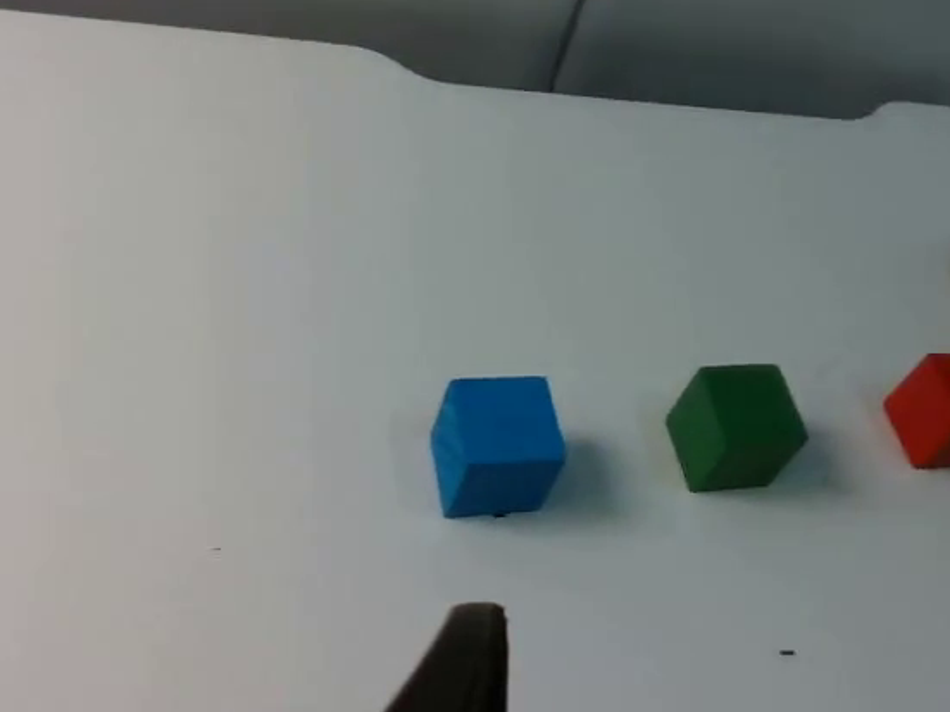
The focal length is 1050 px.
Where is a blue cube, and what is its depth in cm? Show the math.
Location: (500, 449)
Edge pixels: (494, 378), (501, 514)
Span in pixels = sqrt((501 - 494)**2 + (514 - 378)**2) = 136 px
Physical span ~ 6.8 cm
Depth = focal length * physical span / span in pixels = 1050 * 6.8 / 136 = 52.5 cm
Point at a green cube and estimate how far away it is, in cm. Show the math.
Location: (733, 423)
Edge pixels: (670, 432), (802, 421)
Span in pixels = sqrt((802 - 670)**2 + (432 - 421)**2) = 132 px
Physical span ~ 7.3 cm
Depth = focal length * physical span / span in pixels = 1050 * 7.3 / 132 = 58.1 cm
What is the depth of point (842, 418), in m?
0.633
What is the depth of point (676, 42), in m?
0.826
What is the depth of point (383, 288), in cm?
59.6
